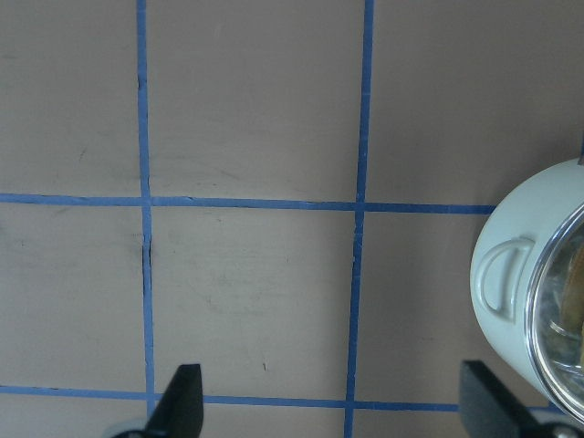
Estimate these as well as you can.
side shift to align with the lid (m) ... right: 0.21
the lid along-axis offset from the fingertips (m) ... 0.20
